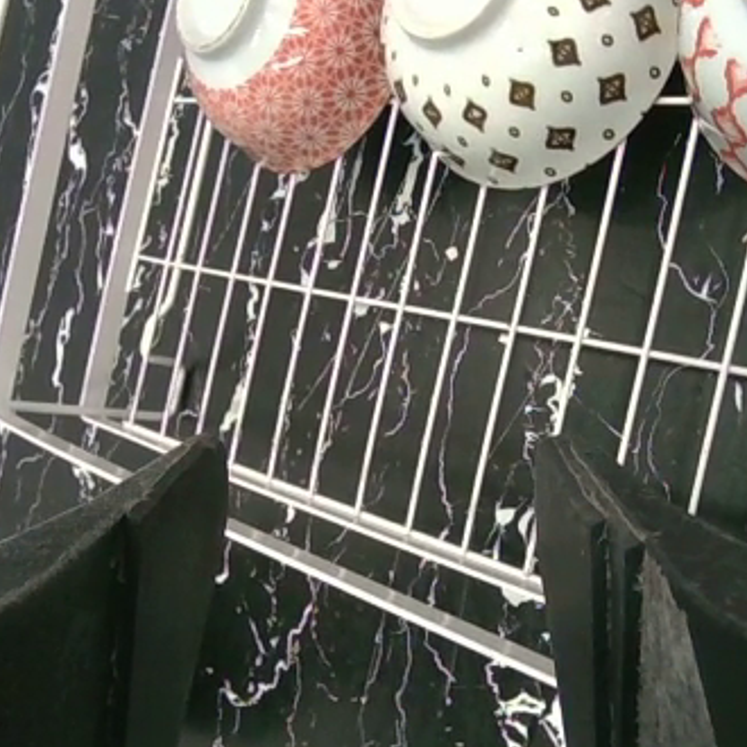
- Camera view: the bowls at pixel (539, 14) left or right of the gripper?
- Hmm, right.
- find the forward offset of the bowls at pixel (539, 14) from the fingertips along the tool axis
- Still 0.172m.
